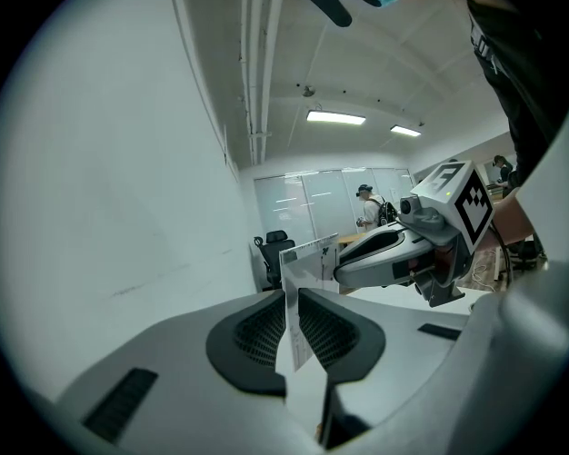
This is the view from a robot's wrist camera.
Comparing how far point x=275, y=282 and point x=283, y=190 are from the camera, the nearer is point x=275, y=282.
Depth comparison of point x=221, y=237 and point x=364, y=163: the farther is point x=364, y=163.
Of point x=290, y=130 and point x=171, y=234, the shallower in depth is point x=171, y=234.
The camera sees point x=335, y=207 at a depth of 2.98 m.
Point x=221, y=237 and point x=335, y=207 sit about 2.68 m from each other.
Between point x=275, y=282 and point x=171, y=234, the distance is 1.56 m.
